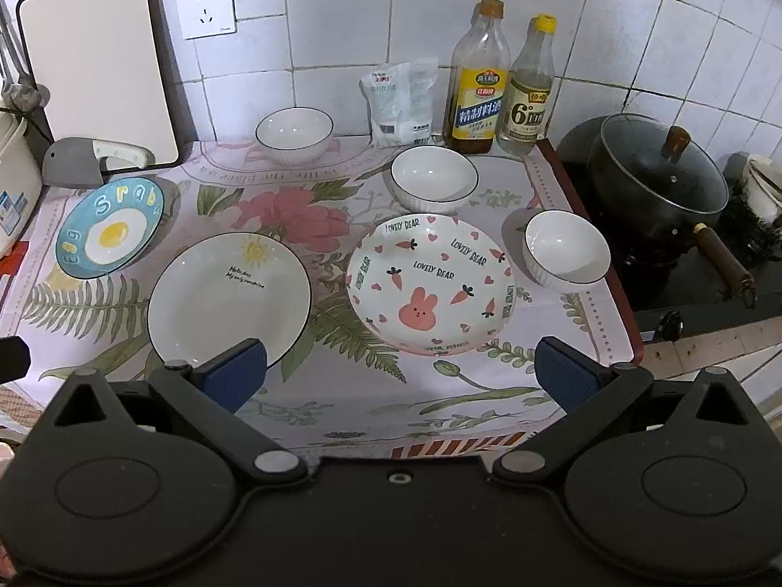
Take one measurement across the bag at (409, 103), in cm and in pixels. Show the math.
True size: about 10.3 cm
Edge pixels: (368, 109), (433, 100)
Size in the image = sqrt((433 - 368)^2 + (109 - 100)^2) = 66 px
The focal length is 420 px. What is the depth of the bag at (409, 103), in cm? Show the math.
Distance = focal length * true size / size in the image = 420 * 10.3 / 66 = 65.5 cm
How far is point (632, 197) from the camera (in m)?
0.54
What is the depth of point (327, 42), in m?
0.57
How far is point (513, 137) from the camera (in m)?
0.66
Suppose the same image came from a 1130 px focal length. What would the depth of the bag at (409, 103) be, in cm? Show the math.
Distance = focal length * true size / size in the image = 1130 * 10.3 / 66 = 176.3 cm
